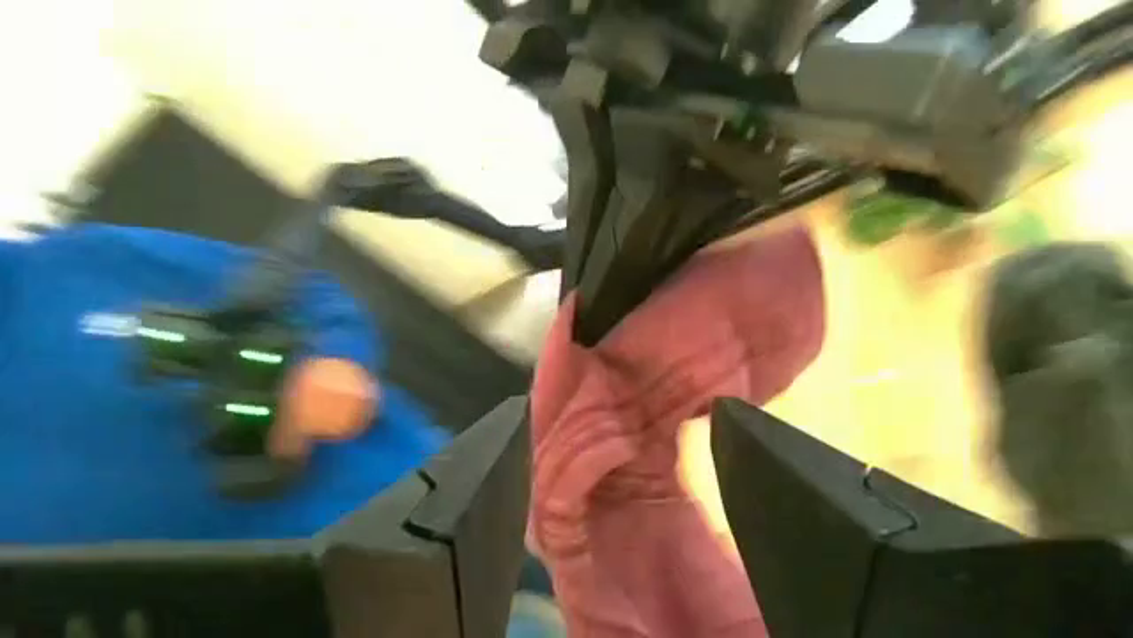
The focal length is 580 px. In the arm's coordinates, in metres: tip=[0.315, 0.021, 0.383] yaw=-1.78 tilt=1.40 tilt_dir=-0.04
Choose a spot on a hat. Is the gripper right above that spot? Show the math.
Hat: pixel (664, 408)
Where the gripper would land: below the image
Error right in the image: about -0.022 m
Error up in the image: about 0.057 m
Image right, in the arm's axes = (cos(yaw), sin(yaw)) = (cos(-1.78), sin(-1.78)) = (-0.208, -0.978)
Image up, in the arm's axes = (-sin(yaw), cos(yaw)) = (0.978, -0.208)
Move = error right * image right + error up * image up = -0.022 * (-0.208, -0.978) + 0.057 * (0.978, -0.208) = (0.060, 0.010) m
Goal = tip + move = (0.315, 0.021) + (0.060, 0.010) = (0.375, 0.031) m
Distance to move = sqrt(0.060^2 + 0.010^2) = 0.061 m
Lined up (within 0.02 m)? 0.061 >= 0.02, so no
